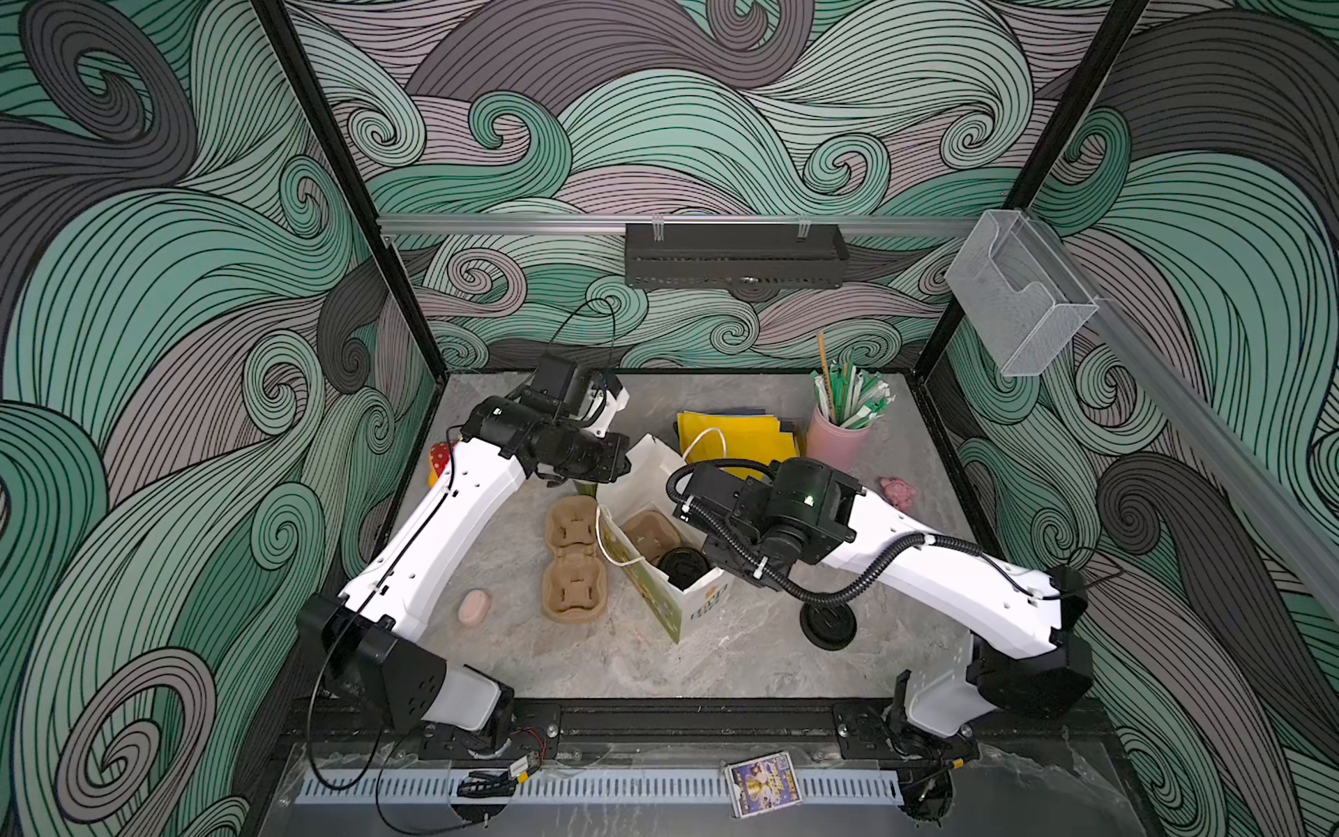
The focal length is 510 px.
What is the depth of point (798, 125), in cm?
84.5
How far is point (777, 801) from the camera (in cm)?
68.2
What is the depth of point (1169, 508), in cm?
67.5
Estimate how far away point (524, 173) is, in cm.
91.3
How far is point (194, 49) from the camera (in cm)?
61.6
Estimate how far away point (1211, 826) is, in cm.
62.1
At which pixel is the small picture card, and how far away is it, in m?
(759, 784), 0.693 m
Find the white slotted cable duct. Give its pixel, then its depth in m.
(630, 786), 0.711 m
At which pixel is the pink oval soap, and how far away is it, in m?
(473, 606), 0.848 m
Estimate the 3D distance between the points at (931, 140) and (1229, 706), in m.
0.887
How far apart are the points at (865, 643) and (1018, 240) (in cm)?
75.3
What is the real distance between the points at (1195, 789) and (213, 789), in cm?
124.2
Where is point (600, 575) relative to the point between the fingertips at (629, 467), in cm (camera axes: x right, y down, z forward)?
-5.5, 19.0, 9.5
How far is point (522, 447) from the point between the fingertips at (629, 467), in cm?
27.2
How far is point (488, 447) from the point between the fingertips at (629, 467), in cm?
29.0
